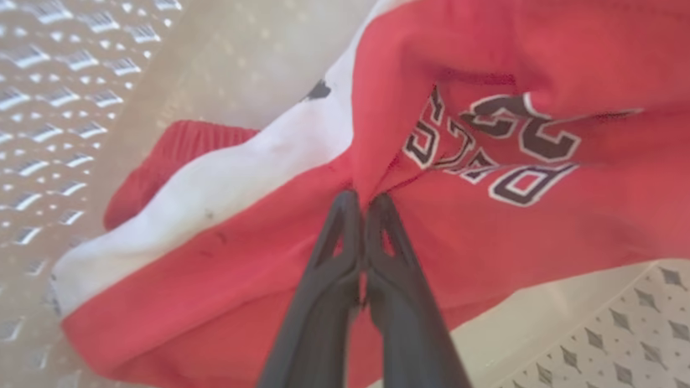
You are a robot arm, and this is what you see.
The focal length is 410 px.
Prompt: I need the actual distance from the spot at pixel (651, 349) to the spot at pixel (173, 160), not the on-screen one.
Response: 18.3 cm

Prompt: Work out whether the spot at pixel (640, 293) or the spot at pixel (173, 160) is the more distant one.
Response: the spot at pixel (640, 293)

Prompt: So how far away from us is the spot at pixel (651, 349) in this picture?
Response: 14.8 cm

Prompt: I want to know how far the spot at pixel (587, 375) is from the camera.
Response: 16.2 cm

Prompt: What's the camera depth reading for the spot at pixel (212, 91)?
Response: 14.4 cm

